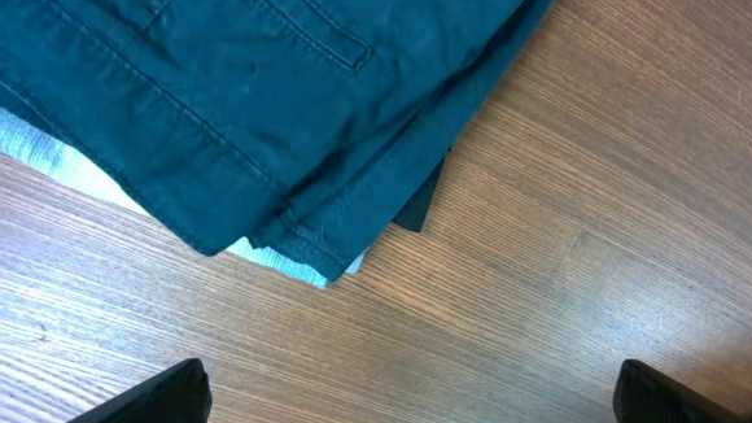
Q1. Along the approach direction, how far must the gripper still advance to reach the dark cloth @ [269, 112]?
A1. Approx. 9.4 cm.

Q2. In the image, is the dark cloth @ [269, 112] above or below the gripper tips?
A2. The dark cloth @ [269, 112] appears above the gripper tips in the image.

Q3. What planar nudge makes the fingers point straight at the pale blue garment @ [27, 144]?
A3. Move the gripper 18.5 cm left and 2.2 cm up.

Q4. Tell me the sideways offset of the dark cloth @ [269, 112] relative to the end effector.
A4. Probably 5.6 cm left.

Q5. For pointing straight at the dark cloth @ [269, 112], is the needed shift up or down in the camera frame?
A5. Head up to aim at the dark cloth @ [269, 112].

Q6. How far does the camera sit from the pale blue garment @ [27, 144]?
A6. The depth is 19.8 cm.

